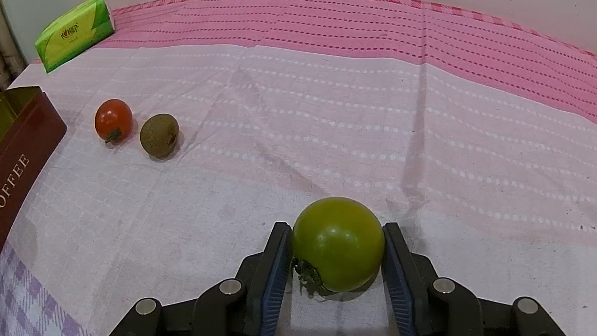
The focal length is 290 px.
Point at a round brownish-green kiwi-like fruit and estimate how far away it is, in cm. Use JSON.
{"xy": [159, 133], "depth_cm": 14.6}
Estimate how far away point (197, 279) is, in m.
0.11
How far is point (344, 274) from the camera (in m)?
0.09
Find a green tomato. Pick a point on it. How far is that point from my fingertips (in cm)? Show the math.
Where the fingertips would meet: pixel (336, 236), depth ≈ 12.9 cm
Green tomato: pixel (337, 235), depth ≈ 9.4 cm
Ahead = object depth - fingertip depth = 9.4 - 12.9 = -3.5 cm
Right of the fingertips ≈ 0.0 cm
Down from the fingertips ≈ -1.0 cm
Total distance = √(ahead² + right² + down²) = √((-3.5)² + 0.0² + (-1.0)²) = 3.6 cm
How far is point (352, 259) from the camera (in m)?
0.09
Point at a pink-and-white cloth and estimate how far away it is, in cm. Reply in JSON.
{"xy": [544, 171], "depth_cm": 14.5}
